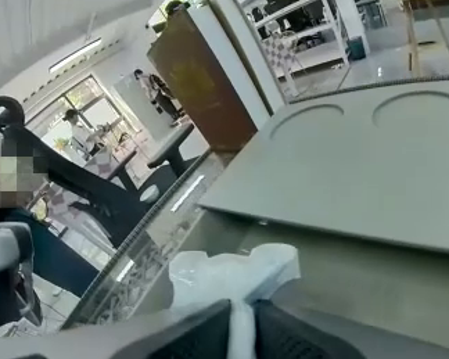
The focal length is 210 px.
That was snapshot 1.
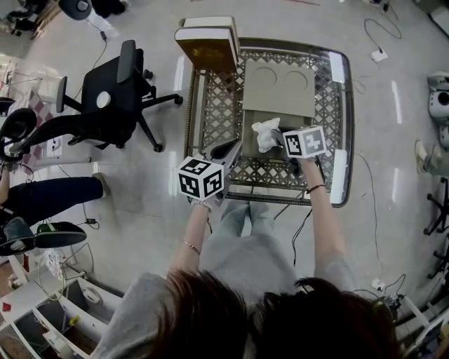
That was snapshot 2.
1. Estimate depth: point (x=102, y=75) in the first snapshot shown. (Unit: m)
~4.700 m
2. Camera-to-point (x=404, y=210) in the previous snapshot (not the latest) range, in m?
~0.081 m
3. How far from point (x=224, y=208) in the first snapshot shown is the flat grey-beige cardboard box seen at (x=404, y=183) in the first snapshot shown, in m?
~0.129 m
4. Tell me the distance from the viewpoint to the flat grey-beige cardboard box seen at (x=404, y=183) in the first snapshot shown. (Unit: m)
~0.091 m
